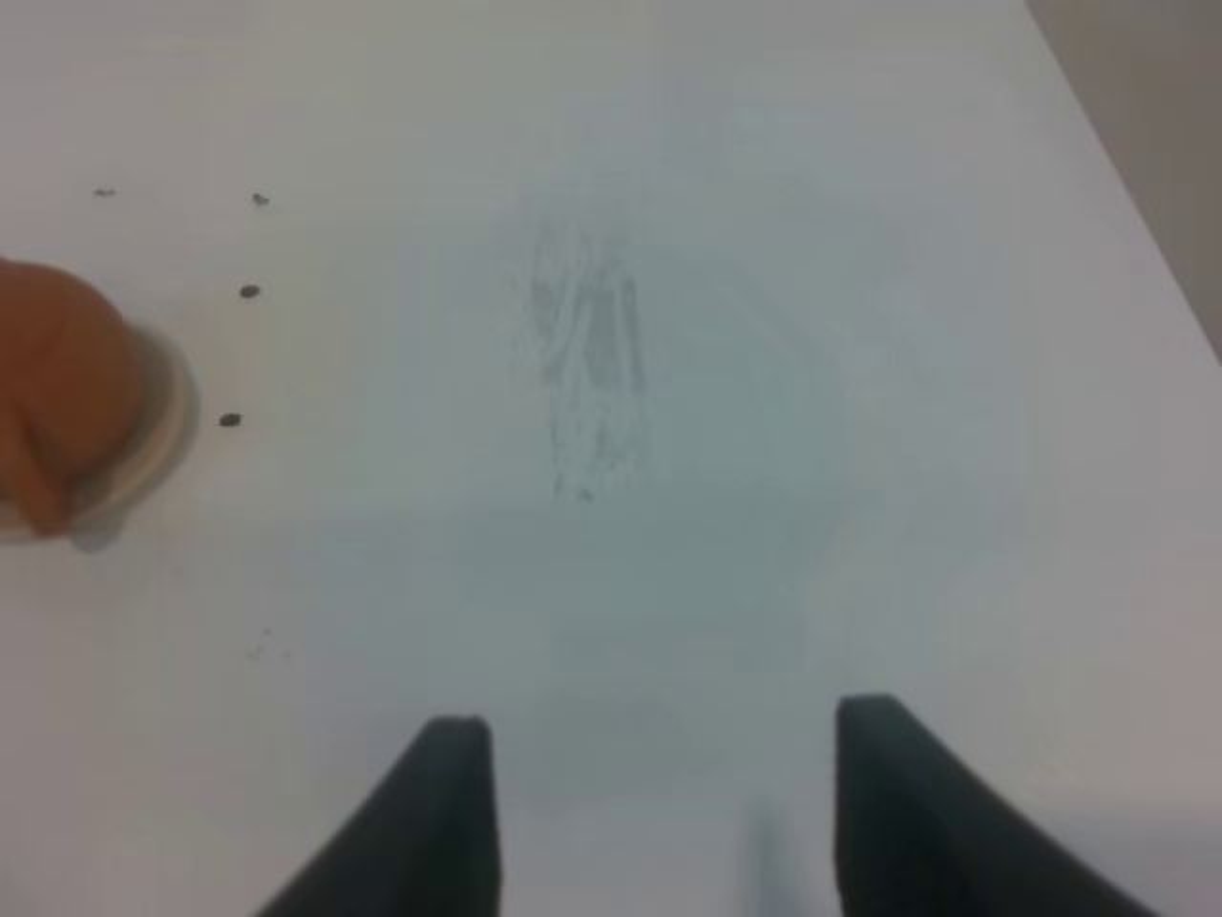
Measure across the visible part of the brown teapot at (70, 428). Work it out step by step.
Physical span ≈ 8.5 cm
Edges: (70, 276), (70, 518)
Span in the image = 518 − 276 = 242 px
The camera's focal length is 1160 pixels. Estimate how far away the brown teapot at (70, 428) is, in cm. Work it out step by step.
Distance = focal length × physical span / span in the image = 1160 × 8.5 / 242 = 40.7 cm
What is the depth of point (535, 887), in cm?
35.1
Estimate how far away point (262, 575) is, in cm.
41.3
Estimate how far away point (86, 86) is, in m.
0.576
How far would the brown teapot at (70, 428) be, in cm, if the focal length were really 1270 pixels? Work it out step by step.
Distance = focal length × physical span / span in the image = 1270 × 8.5 / 242 = 44.6 cm
